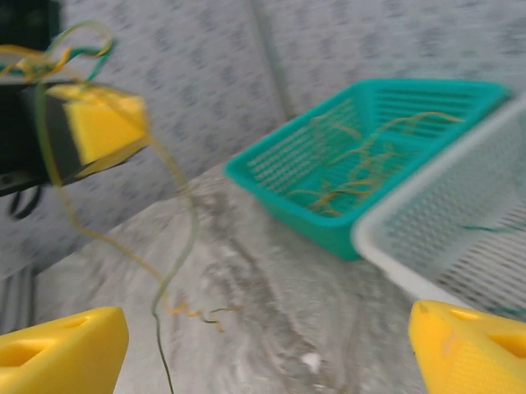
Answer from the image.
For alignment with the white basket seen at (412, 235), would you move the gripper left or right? Right
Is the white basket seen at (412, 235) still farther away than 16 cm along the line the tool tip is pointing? Yes
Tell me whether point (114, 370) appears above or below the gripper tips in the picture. Below
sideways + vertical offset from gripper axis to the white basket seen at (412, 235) Right: 15.6 cm, down: 10.8 cm
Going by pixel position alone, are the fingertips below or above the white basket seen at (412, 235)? Below
